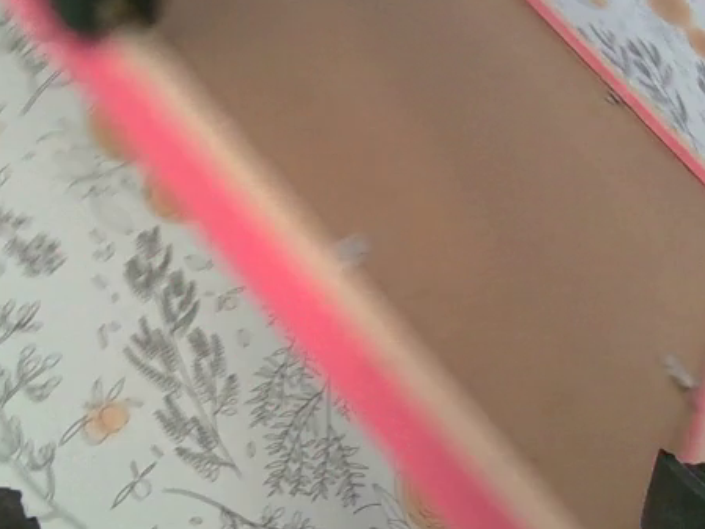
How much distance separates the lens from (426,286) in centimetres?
19.8

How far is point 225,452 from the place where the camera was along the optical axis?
26.1 centimetres

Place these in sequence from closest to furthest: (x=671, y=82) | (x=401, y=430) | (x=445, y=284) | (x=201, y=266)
1. (x=401, y=430)
2. (x=445, y=284)
3. (x=201, y=266)
4. (x=671, y=82)

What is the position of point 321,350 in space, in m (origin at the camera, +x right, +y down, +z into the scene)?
(-0.008, 0.022, 0.171)

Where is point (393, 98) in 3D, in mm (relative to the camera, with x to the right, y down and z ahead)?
(14, -59, 244)

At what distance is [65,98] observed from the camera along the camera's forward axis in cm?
30.6

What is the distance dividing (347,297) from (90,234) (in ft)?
0.522

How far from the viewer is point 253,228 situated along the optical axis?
0.170 metres

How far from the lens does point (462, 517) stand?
16.3cm

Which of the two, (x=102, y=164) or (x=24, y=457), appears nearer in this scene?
(x=24, y=457)

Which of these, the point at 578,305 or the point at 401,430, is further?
the point at 578,305

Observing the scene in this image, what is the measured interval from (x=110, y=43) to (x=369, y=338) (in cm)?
10.3

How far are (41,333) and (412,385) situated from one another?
165 millimetres

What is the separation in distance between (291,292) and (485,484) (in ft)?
0.216

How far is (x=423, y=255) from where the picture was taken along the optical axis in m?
0.205

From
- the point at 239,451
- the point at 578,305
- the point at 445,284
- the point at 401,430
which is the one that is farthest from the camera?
the point at 239,451

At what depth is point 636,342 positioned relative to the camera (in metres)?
0.241

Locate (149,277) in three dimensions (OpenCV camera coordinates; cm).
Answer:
(-8.6, 0.5, 28.2)

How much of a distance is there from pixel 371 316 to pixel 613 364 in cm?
10.2

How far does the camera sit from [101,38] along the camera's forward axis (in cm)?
17.4

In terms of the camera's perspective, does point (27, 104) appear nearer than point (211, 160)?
No

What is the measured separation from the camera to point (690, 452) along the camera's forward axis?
0.218m

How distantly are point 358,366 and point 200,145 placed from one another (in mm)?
69
